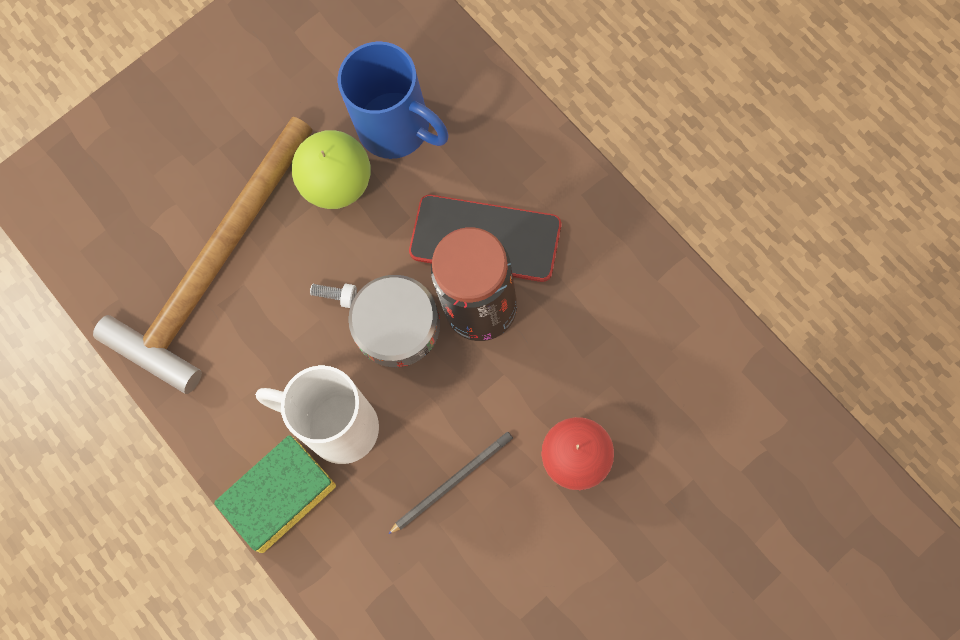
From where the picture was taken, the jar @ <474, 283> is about one hundred eight centimetres away.
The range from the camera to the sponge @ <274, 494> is one hundred sixteen centimetres.
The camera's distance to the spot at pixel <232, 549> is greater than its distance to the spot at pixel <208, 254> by sixty-seven centimetres.
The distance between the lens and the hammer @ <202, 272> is one hundred twenty-three centimetres.
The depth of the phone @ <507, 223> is one hundred twenty-three centimetres.
